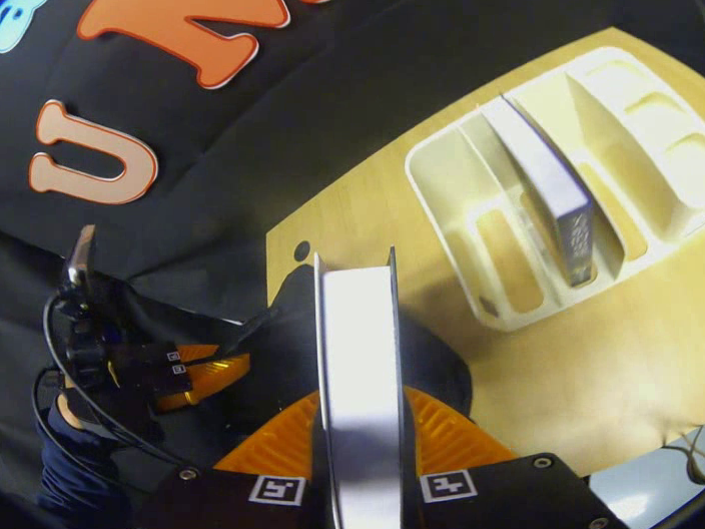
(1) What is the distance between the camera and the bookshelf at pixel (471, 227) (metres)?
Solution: approximately 0.469 metres
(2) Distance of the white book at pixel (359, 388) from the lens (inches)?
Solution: approximately 4.6 inches
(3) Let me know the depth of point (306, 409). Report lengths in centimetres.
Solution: approximately 12.5 centimetres
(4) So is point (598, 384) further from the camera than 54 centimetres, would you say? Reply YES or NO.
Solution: NO
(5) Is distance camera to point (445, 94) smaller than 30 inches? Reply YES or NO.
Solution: YES
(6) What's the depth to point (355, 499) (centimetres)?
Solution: approximately 10.2 centimetres
